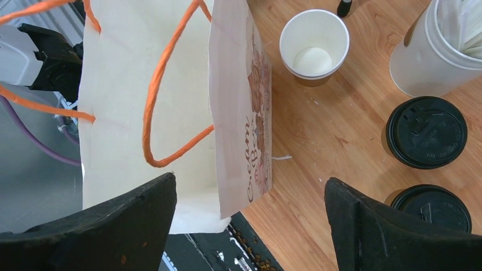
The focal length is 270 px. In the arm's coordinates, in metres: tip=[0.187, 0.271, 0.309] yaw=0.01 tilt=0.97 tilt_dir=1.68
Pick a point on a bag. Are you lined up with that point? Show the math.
Bag: at (225, 86)
Going straight down, the gripper lands at: (285, 173)
Gap right in the image ≈ -0.025 m
Gap up in the image ≈ 0.066 m
Image right, in the arm's axes = (cos(yaw), sin(yaw)) = (cos(0.01), sin(0.01)) = (1.000, 0.010)
Image up, in the arm's axes = (-sin(yaw), cos(yaw)) = (-0.010, 1.000)
Move = gap right × image right + gap up × image up = -0.025 × (1.000, 0.010) + 0.066 × (-0.010, 1.000) = (-0.026, 0.066) m
Target = tip + move = (0.187, 0.271) + (-0.026, 0.066) = (0.161, 0.337) m
Length of the move = √((-0.026)² + 0.066²) = 0.071 m
Lined up (within 0.02 m)? 0.071 ≥ 0.02, so no
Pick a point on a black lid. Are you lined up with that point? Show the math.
Black lid: at (426, 128)
Going straight down, the gripper lands at: (285, 173)
Gap right in the image ≈ 0.176 m
Gap up in the image ≈ 0.053 m
Image right, in the arm's axes = (cos(yaw), sin(yaw)) = (cos(0.01), sin(0.01)) = (1.000, 0.010)
Image up, in the arm's axes = (-sin(yaw), cos(yaw)) = (-0.010, 1.000)
Move = gap right × image right + gap up × image up = 0.176 × (1.000, 0.010) + 0.053 × (-0.010, 1.000) = (0.175, 0.055) m
Target = tip + move = (0.187, 0.271) + (0.175, 0.055) = (0.362, 0.326) m
Length of the move = √(0.175² + 0.055²) = 0.183 m
Lined up (within 0.02 m)? 0.183 ≥ 0.02, so no
